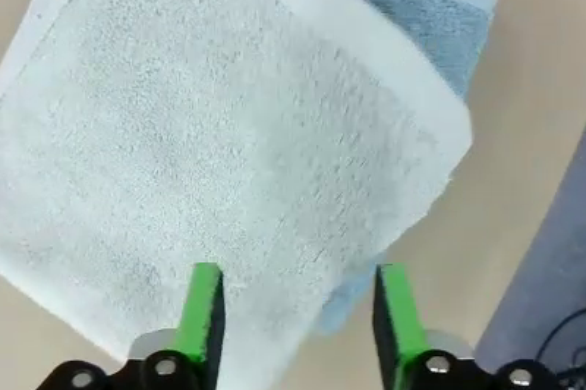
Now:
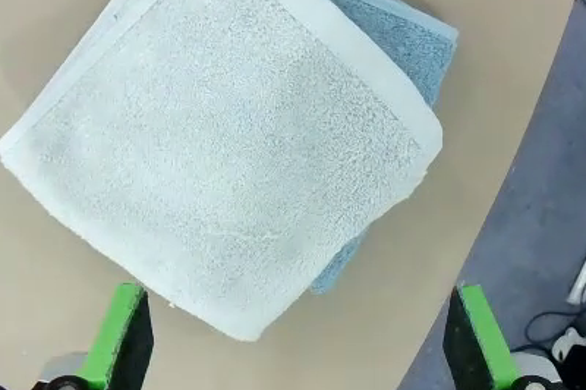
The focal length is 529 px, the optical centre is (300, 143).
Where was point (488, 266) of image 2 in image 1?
[549, 225]
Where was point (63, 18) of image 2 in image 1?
[1, 19]
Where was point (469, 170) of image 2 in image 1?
[515, 176]
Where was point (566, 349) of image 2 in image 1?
out of view
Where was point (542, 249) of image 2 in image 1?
out of view
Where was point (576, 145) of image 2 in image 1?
out of view
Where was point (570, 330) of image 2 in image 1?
out of view
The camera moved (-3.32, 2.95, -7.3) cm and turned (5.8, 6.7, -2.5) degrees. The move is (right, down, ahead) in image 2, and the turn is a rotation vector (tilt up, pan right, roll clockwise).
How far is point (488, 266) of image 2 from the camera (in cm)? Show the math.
In image 1: (549, 225)
Lens distortion: too large to triangulate
Depth by eye ≈ 137.0 cm
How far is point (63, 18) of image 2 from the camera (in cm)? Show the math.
In image 1: (1, 19)
Lens distortion: too large to triangulate
Depth by eye ≈ 29.7 cm
